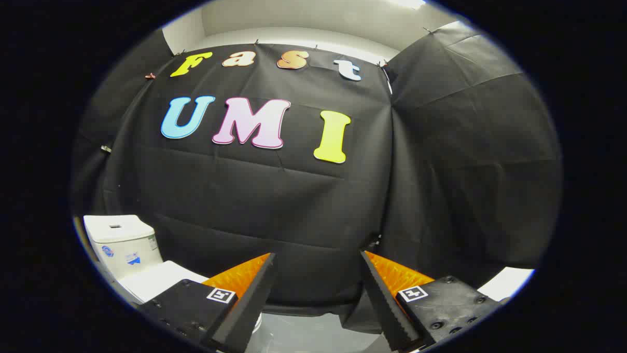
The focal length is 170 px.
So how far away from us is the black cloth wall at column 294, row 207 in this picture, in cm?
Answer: Approximately 75 cm.
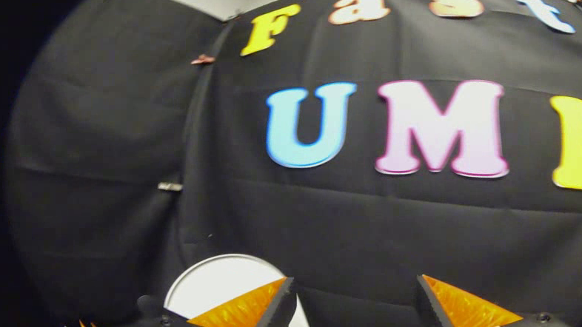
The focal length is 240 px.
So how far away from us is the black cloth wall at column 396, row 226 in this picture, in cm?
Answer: Approximately 60 cm.
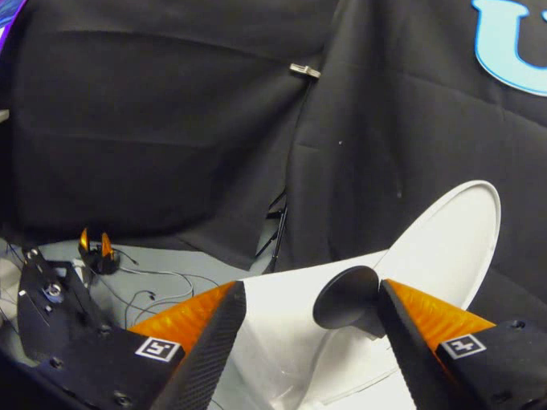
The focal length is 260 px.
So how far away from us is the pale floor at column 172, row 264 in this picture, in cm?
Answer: Approximately 122 cm.
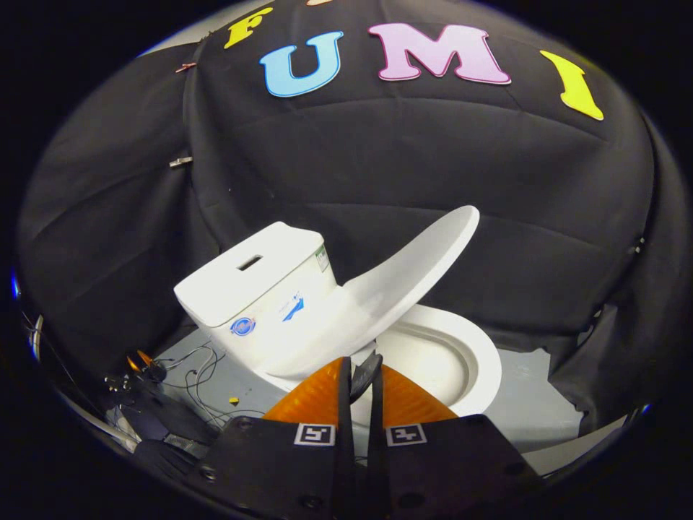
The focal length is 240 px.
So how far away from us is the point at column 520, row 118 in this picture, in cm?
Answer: Approximately 36 cm.
